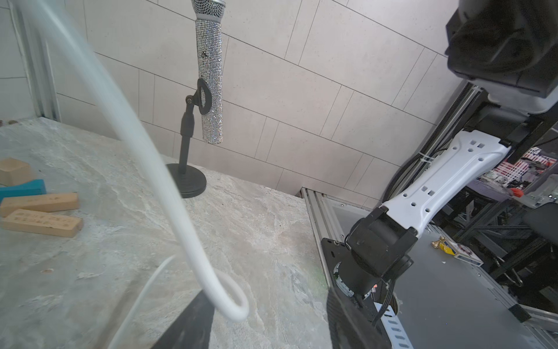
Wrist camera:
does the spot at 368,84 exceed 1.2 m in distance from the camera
nope

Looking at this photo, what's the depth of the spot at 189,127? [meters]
roughly 0.388 m

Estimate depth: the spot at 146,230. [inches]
roughly 12.7 in

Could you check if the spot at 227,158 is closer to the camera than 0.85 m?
yep

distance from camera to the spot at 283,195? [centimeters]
roughly 56.0 cm

